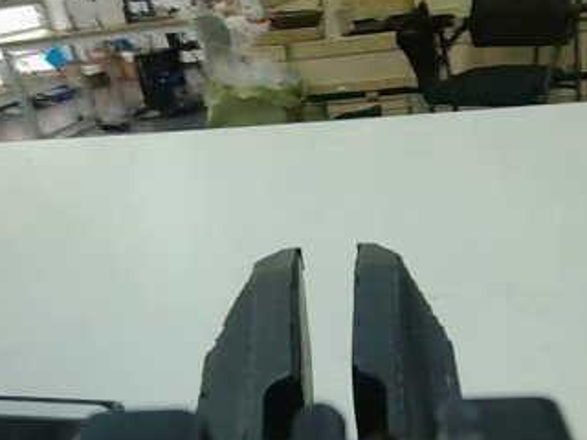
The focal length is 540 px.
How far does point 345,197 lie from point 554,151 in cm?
19.6

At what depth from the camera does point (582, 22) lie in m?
2.421

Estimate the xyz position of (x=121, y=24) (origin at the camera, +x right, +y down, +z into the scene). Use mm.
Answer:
(-1087, -1234, 3744)

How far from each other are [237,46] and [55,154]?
2.210 metres

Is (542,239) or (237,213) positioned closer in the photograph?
(542,239)

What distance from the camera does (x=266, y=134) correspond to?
0.703 meters

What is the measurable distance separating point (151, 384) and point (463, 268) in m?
0.193

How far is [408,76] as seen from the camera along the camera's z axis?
2632mm

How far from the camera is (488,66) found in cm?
234.3

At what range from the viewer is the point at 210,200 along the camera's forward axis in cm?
51.2

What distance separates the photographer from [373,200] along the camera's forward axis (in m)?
0.449

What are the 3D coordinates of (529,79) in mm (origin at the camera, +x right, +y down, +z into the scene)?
(882, -523, 2049)

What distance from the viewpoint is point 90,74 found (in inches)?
164.91

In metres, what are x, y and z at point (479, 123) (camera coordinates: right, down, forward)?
(0.204, -0.105, 0.599)

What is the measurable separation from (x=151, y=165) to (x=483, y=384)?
0.505m

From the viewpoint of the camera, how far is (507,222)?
37.8cm

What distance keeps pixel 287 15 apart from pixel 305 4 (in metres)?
0.106

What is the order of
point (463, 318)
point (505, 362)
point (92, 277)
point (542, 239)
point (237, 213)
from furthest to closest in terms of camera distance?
point (237, 213) > point (92, 277) > point (542, 239) > point (463, 318) > point (505, 362)

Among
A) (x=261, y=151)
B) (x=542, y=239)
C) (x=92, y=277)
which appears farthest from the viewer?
(x=261, y=151)

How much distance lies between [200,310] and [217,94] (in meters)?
2.471

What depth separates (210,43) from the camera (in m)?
2.815

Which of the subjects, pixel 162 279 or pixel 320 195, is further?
pixel 320 195
